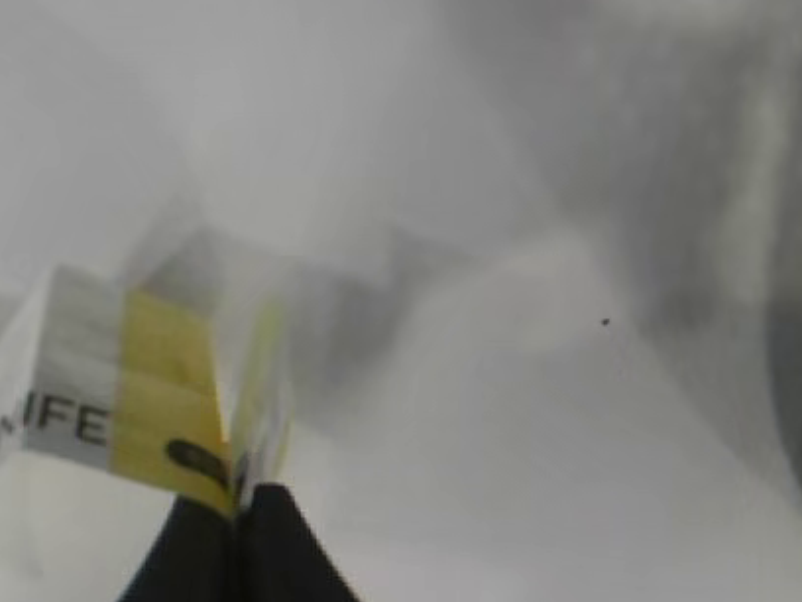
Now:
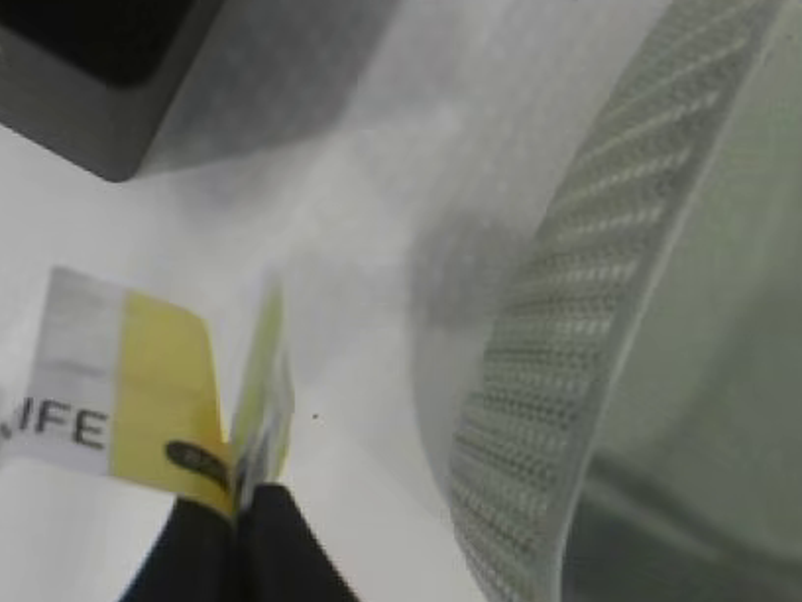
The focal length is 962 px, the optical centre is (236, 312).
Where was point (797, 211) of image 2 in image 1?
out of view
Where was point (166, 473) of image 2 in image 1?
moved
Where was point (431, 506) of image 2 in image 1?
[761, 495]
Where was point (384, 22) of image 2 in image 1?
out of view
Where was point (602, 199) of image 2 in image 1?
out of view
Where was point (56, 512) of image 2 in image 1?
hidden
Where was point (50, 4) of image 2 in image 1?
out of view
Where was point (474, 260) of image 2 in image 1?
out of view
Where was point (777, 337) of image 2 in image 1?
out of view
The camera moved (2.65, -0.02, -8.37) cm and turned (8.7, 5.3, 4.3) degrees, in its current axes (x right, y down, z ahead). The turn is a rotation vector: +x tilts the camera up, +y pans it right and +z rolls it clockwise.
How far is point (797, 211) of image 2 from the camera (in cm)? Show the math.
Match in image 1: out of view, so can't triangulate
Depth by eye ≈ 26.9 cm
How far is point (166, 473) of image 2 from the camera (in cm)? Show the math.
Match in image 1: it moved, so can't triangulate
Depth by eye ≈ 11.5 cm
